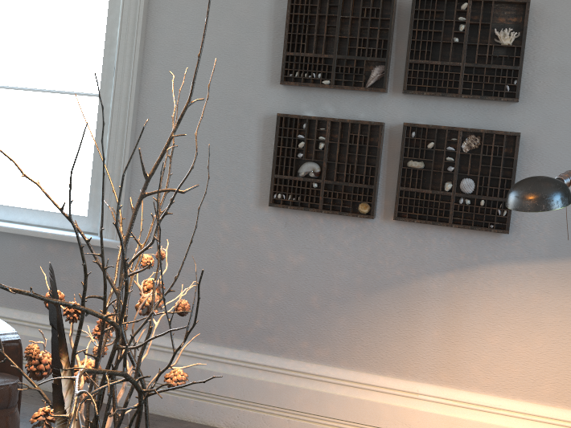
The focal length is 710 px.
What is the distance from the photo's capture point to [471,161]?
2.98 m

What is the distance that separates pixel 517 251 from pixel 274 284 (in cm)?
105

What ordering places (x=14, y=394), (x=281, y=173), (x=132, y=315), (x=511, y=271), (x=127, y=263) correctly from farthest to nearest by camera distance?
(x=132, y=315) > (x=281, y=173) > (x=511, y=271) > (x=14, y=394) > (x=127, y=263)

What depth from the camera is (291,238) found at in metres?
3.20

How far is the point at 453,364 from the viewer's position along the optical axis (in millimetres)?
3055

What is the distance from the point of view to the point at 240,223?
3.26m

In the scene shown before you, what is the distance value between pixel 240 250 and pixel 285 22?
1051 mm

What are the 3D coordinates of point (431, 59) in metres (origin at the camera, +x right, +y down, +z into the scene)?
(0.62, -0.66, 3.00)

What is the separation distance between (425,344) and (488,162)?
0.82 metres

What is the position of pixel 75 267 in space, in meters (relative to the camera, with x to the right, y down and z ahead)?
(-1.02, 0.26, 3.47)

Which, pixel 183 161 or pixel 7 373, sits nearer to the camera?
pixel 7 373

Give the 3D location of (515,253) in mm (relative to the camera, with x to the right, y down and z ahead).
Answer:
(949, 161, 2973)

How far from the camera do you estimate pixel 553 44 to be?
2.90m

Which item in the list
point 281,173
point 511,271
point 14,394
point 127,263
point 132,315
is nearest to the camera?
point 127,263

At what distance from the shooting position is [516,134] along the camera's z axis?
2.87 m

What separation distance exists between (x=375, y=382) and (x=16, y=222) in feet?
6.38

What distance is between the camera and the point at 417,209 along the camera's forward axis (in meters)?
3.05

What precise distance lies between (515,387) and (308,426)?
89cm

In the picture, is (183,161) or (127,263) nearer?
(127,263)

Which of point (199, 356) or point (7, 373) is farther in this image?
point (199, 356)

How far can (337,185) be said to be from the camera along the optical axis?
313 cm

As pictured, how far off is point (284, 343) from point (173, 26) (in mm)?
1547

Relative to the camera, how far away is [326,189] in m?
3.12
